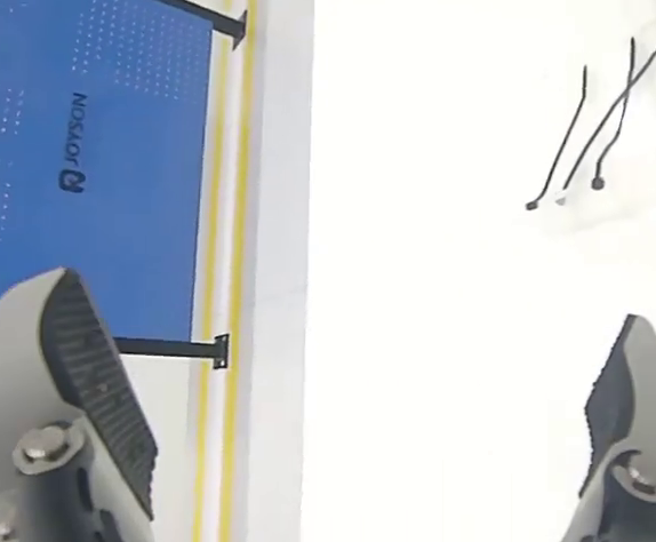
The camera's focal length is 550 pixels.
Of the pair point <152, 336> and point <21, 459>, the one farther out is point <152, 336>.
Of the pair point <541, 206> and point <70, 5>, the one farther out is point <70, 5>.
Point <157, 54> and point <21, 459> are 2.43m apart.
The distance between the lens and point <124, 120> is 2.14m.
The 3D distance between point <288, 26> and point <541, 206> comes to 1.99m.
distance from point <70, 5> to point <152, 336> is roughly 1.29m
